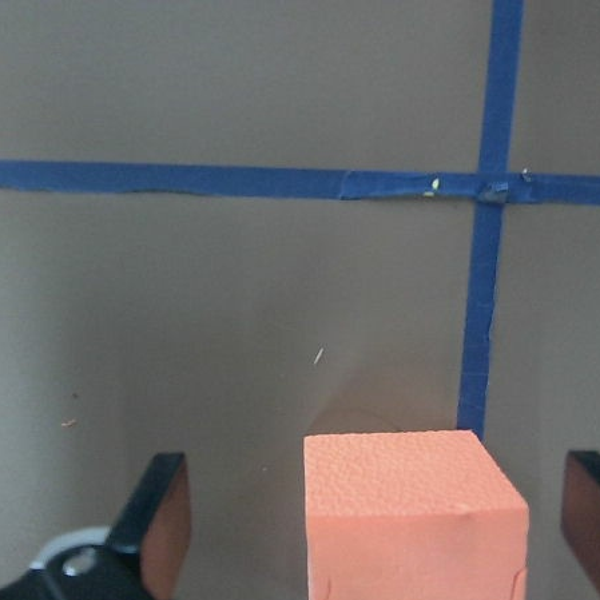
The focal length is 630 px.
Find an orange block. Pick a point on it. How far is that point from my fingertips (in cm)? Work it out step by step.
Where the fingertips would meet: at (373, 470), depth ≈ 15.9 cm
Orange block: at (417, 521), depth ≈ 16.3 cm
Forward = object depth − fingertip depth = 16.3 − 15.9 = 0.4 cm
Right of the fingertips ≈ 1.2 cm
Down from the fingertips ≈ 1.4 cm
Total distance = √(forward² + right² + down²) = √(0.4² + 1.2² + 1.4²) = 1.9 cm
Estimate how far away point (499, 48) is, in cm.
20.1
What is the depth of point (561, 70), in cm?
20.3
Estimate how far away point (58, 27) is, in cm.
19.5
